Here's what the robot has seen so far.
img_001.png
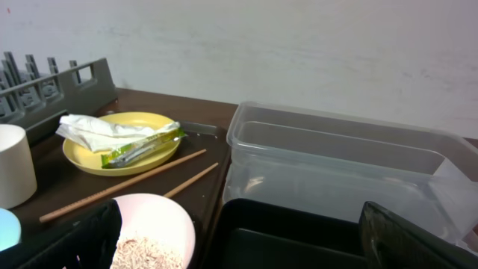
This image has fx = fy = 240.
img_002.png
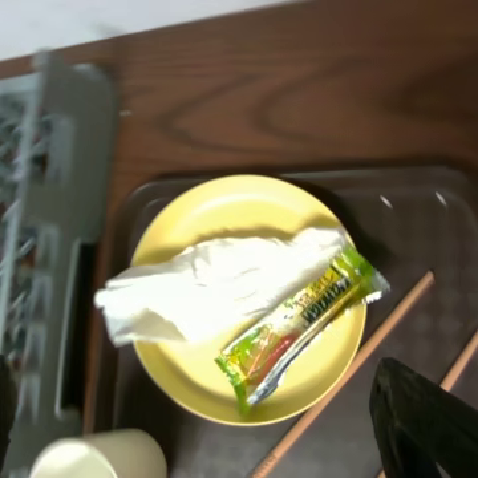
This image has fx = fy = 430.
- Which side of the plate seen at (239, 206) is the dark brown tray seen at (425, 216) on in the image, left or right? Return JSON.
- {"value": "right"}
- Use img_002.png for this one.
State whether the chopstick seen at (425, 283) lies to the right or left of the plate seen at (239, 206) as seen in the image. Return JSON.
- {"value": "right"}
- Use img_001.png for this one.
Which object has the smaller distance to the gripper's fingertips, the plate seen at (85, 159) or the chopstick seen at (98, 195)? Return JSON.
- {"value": "chopstick"}
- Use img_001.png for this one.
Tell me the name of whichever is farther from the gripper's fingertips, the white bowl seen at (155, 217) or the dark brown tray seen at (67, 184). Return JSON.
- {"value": "dark brown tray"}
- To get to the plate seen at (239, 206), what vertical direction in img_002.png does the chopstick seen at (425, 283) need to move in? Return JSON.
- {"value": "up"}
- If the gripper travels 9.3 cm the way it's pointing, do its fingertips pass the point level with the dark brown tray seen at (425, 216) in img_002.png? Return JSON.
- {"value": false}
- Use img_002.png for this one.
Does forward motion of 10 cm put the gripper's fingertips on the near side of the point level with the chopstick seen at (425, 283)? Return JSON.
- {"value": true}
